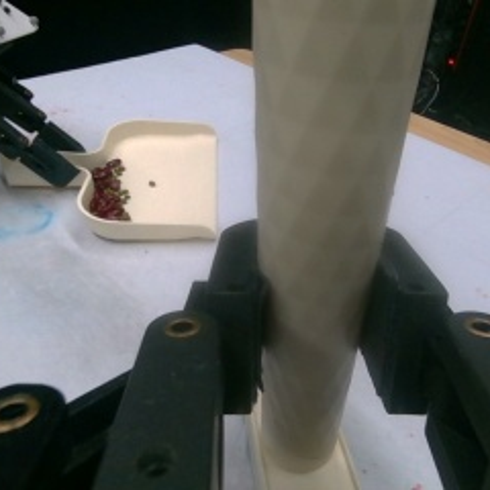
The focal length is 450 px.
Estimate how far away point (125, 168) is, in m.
0.405
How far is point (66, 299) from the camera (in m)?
0.283
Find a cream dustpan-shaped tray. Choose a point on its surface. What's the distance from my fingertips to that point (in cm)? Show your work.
Where the fingertips would meet: at (305, 270), depth ≈ 11.2 cm
Cream dustpan-shaped tray: at (164, 150), depth ≈ 43.7 cm
Forward = object depth − fingertip depth = 43.7 − 11.2 = 32.5 cm
Right of the fingertips ≈ -11.3 cm
Down from the fingertips ≈ -10.0 cm
Distance = √(forward² + right² + down²) = √(32.5² + (-11.3)² + (-10.0)²) = 35.8 cm
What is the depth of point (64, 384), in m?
0.237
